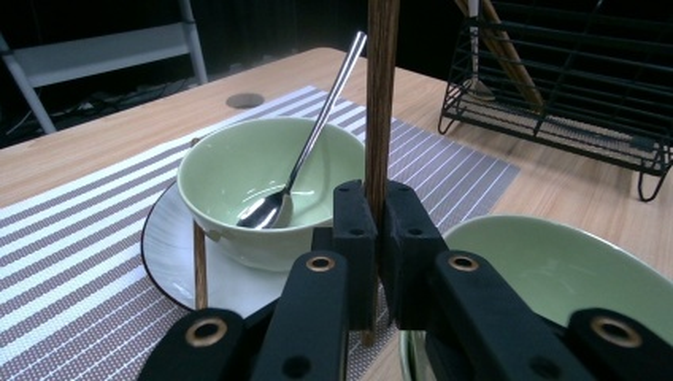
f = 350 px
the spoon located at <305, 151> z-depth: 25 cm
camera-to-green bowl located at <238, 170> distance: 25 cm
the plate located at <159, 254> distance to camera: 22 cm
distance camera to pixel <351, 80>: 52 cm
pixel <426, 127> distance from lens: 41 cm
